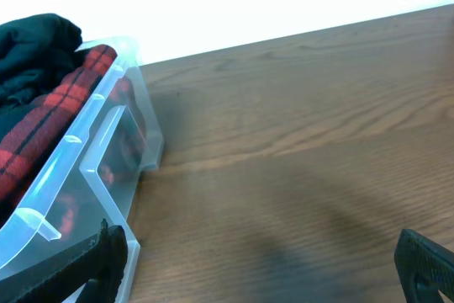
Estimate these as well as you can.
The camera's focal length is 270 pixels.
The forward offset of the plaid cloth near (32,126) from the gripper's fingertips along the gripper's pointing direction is 0.12 meters.
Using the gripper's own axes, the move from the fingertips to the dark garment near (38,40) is 0.20 meters left, 0.06 meters up and 0.19 meters forward.
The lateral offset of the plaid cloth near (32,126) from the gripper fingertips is 0.17 meters left.
